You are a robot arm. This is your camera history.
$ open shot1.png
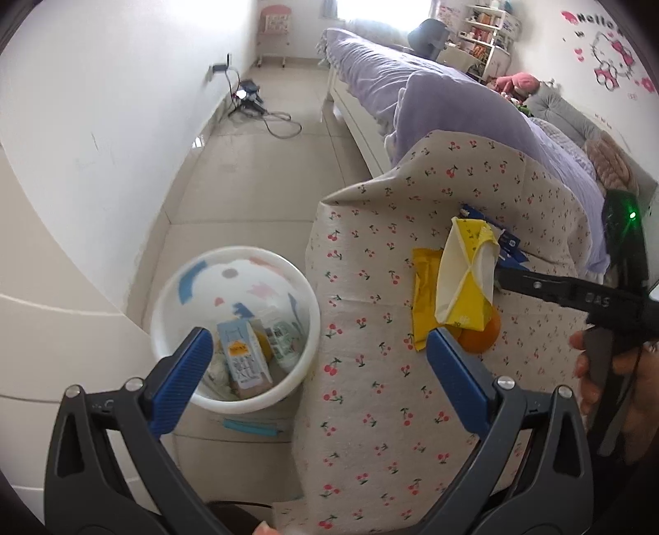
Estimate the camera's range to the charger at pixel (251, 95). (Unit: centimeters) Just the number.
116.3

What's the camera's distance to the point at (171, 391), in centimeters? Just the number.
6.5

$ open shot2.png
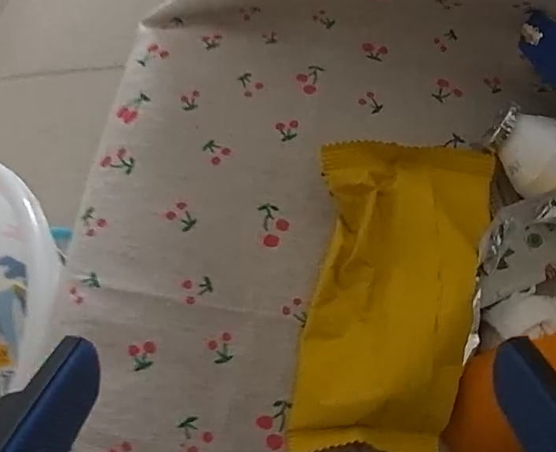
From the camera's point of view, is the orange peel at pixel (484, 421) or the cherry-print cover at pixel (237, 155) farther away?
cherry-print cover

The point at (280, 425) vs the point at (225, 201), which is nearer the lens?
point at (280, 425)

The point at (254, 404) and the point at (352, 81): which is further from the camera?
point at (352, 81)

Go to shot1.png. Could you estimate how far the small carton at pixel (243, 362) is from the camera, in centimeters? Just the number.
31.6

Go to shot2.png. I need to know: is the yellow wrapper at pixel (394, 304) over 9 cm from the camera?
Yep

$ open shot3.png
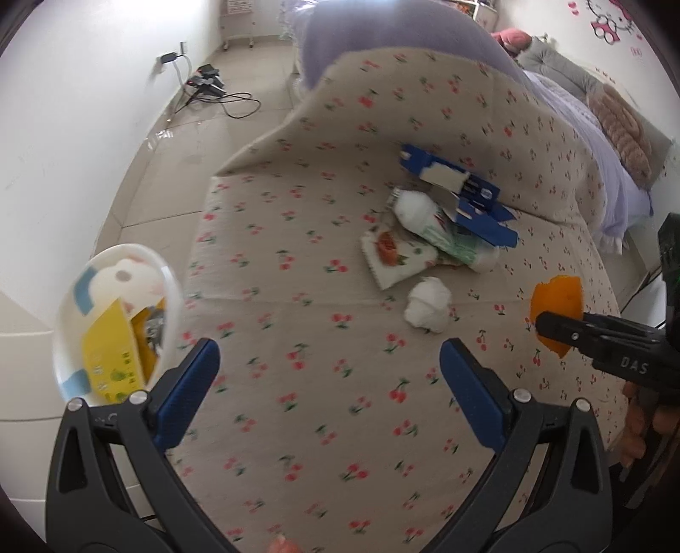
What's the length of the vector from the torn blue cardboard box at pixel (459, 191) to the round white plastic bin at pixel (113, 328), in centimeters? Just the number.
38.0

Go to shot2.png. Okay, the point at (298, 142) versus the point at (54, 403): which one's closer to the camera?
point at (54, 403)

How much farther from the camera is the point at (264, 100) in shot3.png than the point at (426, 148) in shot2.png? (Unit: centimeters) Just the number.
84.6

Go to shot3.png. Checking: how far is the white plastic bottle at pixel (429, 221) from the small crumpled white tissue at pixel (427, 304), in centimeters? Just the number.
6.9

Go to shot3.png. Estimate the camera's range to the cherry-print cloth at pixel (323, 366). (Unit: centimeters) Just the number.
17.0

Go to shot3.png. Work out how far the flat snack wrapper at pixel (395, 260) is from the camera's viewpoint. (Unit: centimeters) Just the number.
20.6

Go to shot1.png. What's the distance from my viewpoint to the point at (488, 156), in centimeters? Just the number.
26.6

